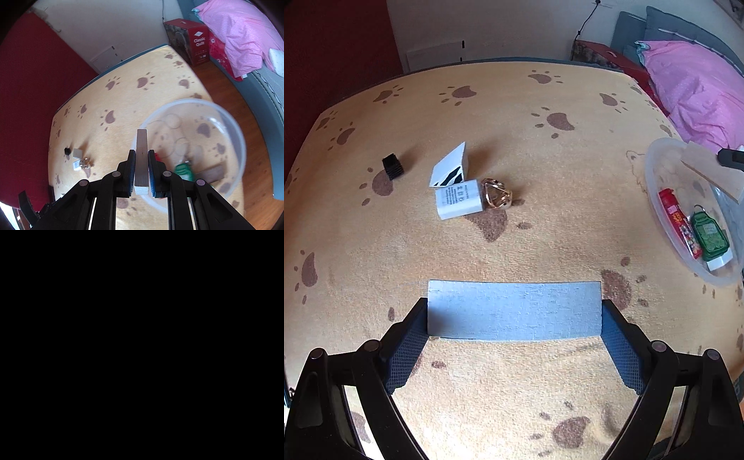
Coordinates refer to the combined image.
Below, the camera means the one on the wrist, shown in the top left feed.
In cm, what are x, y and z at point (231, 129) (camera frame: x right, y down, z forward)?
(17.4, 0.9, 16.4)

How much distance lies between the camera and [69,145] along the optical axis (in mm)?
365

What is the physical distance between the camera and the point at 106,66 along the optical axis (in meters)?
1.466

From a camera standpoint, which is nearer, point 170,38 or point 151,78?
point 151,78

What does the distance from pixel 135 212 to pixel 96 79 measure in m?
0.518

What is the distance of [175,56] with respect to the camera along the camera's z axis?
30.8cm

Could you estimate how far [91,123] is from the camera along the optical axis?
343mm

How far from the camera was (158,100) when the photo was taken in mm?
272

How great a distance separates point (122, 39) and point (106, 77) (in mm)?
1227

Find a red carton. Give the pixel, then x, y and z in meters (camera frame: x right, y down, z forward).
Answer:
(193, 42), at (0.532, -0.858, 0.808)

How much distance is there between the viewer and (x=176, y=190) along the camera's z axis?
61 millimetres

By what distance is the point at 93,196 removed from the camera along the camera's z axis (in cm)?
6.1

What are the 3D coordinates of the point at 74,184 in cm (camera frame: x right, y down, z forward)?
(-24.7, 21.5, 29.3)

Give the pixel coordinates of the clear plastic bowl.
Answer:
(236, 123)

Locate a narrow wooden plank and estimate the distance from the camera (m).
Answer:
(141,155), 0.112 m

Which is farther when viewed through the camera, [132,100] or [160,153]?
[132,100]

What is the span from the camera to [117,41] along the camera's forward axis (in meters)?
1.149

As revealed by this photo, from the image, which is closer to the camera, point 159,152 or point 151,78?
point 159,152

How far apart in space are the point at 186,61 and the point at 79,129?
1404mm

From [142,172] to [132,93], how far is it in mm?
259
